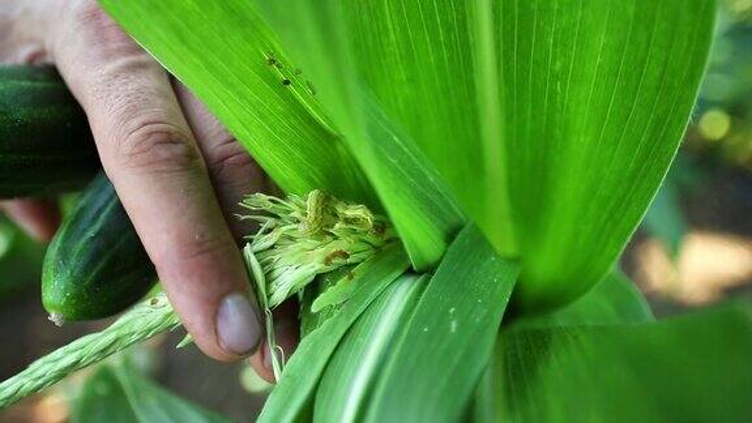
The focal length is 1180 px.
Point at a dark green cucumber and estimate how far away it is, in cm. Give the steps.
Pixel: (95, 260)
Opposite edges: (82, 319), (111, 184)
Size in the image = sqrt((111 - 82)^2 + (319 - 184)^2) = 138 px
Real size: about 3.6 cm
Depth = focal length * real size / size in the image = 1180 * 3.6 / 138 = 30.8 cm
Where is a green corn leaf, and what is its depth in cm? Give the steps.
Pixel: (598, 307)
Opposite edges: (513, 324), (644, 297)
Size in the image = sqrt((644 - 513)^2 + (324 - 297)^2) = 134 px
Real size: about 3.4 cm
Depth = focal length * real size / size in the image = 1180 * 3.4 / 134 = 29.9 cm
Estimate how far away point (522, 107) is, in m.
0.241
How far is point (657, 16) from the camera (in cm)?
21.9
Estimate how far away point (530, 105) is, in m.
0.240
